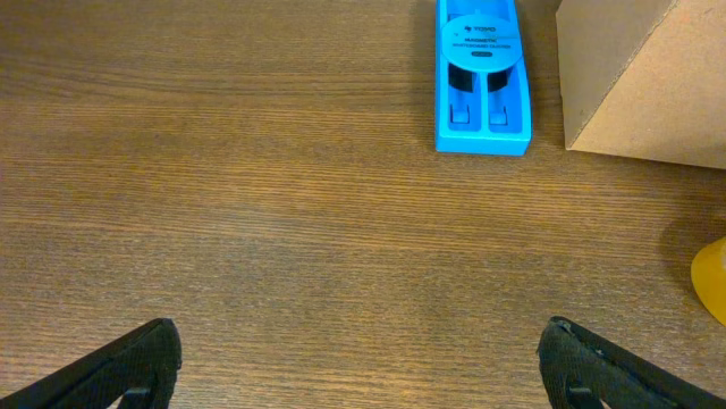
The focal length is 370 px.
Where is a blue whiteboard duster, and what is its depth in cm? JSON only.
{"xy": [482, 85], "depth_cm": 22.2}
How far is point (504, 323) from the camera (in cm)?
17.9
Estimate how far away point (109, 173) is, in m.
0.234
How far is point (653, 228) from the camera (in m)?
0.198
